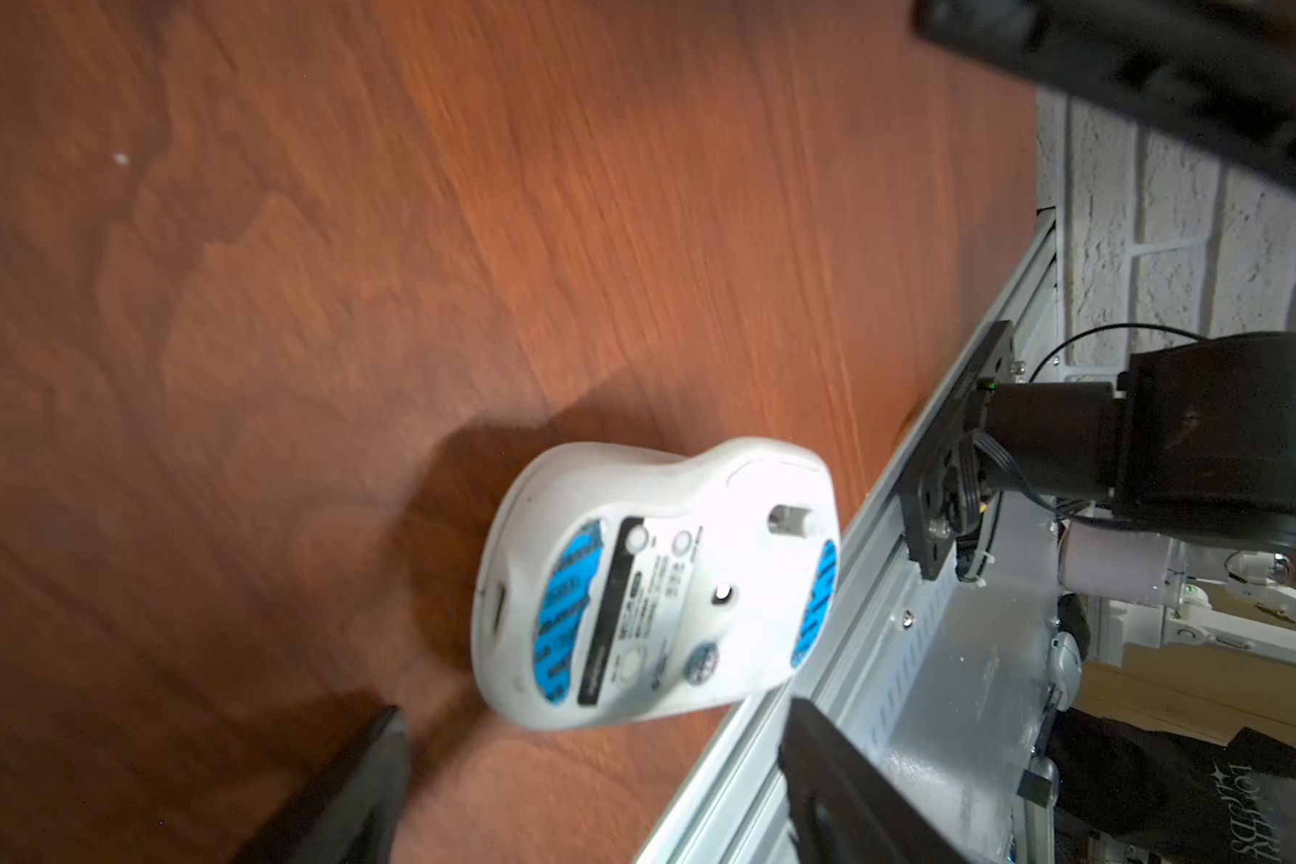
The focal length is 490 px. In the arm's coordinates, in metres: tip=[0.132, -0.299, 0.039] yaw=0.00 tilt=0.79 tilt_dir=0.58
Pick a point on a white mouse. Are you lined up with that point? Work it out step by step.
White mouse: at (653, 580)
Going straight down, the gripper lands at: (602, 713)
Gap right in the image: about 0.009 m
Gap up in the image: about 0.025 m
Image right, in the arm's axes = (cos(yaw), sin(yaw)) = (cos(0.00), sin(0.00)) = (1.000, 0.000)
Image up, in the arm's axes = (-sin(yaw), cos(yaw)) = (0.000, 1.000)
Move = gap right * image right + gap up * image up = 0.009 * (1.000, 0.000) + 0.025 * (0.000, 1.000) = (0.009, 0.025) m
Goal = tip + move = (0.132, -0.299) + (0.009, 0.025) = (0.141, -0.274) m
Distance to move = sqrt(0.009^2 + 0.025^2) = 0.027 m
Lined up (within 0.02 m)? 0.027 >= 0.02, so no
